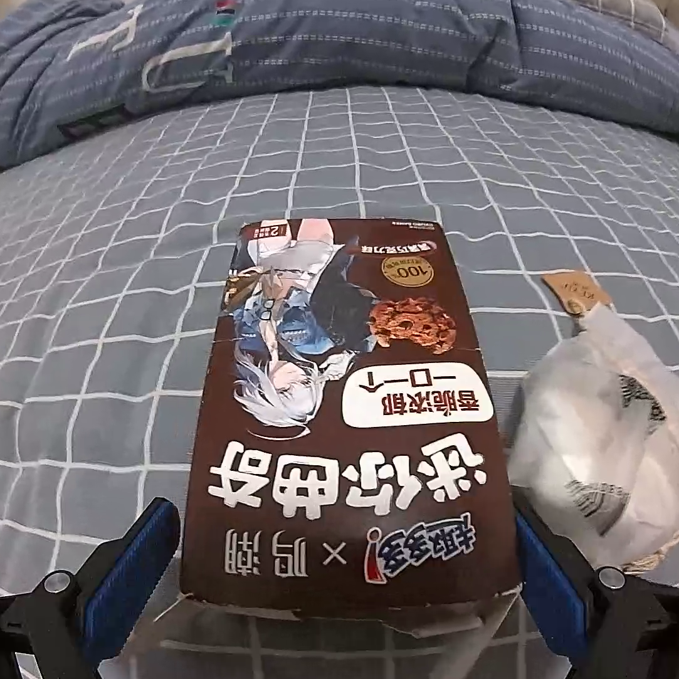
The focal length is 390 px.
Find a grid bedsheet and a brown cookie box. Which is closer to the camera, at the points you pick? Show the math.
Grid bedsheet: pixel (54, 374), depth ≈ 18.3 cm
Brown cookie box: pixel (346, 424), depth ≈ 10.7 cm
Comparison: 10.7 < 18.3
Closer: brown cookie box
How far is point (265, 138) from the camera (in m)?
0.333
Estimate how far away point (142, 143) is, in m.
0.386
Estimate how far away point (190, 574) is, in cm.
9.0
